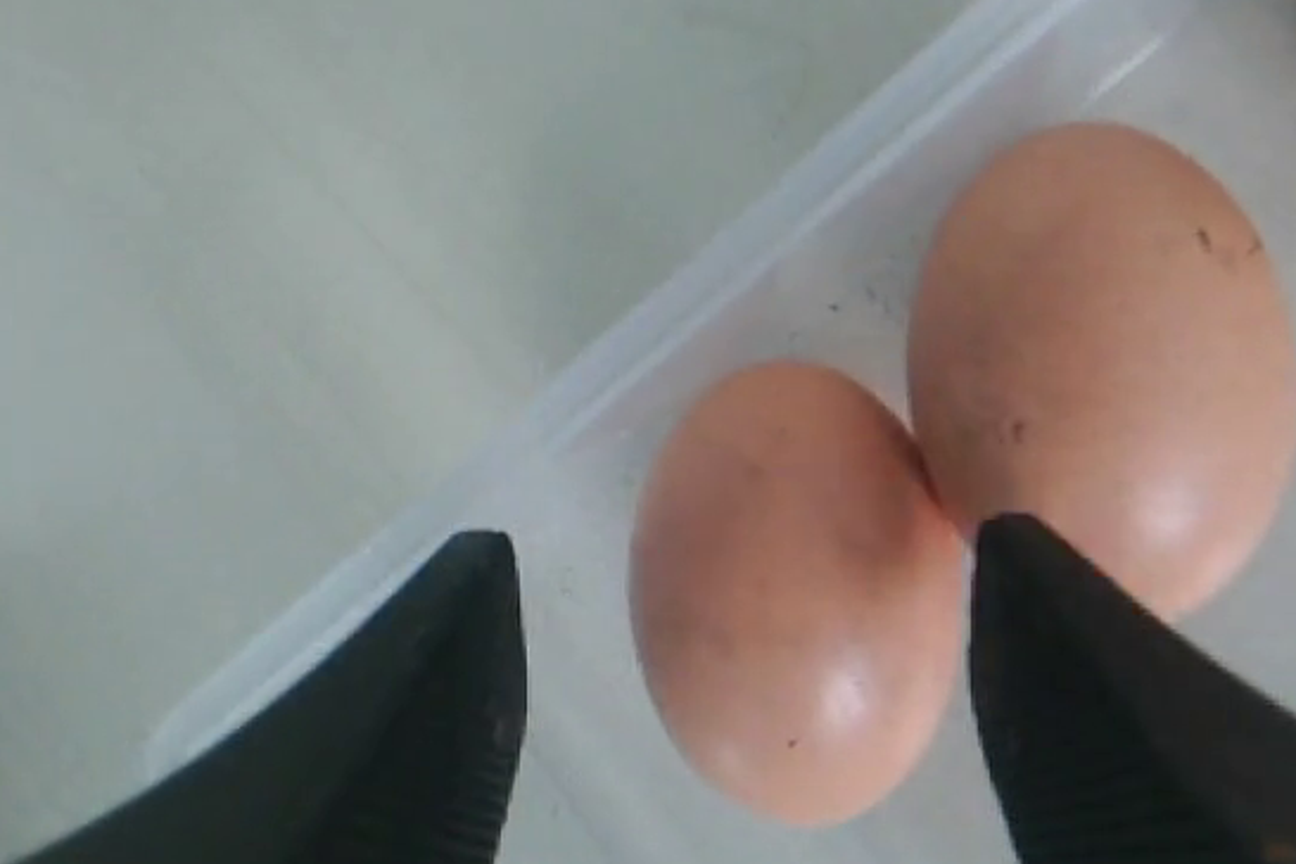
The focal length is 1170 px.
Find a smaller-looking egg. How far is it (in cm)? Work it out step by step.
Pixel: (793, 592)
Opposite edges: (797, 364), (797, 822)
Apparent span = 822 - 364 = 458 px
Real span: about 5.3 cm
Depth = focal length * real span / apparent span = 1170 * 5.3 / 458 = 13.5 cm
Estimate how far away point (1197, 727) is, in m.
0.078
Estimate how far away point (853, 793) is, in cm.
13.6
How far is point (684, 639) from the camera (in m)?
0.137
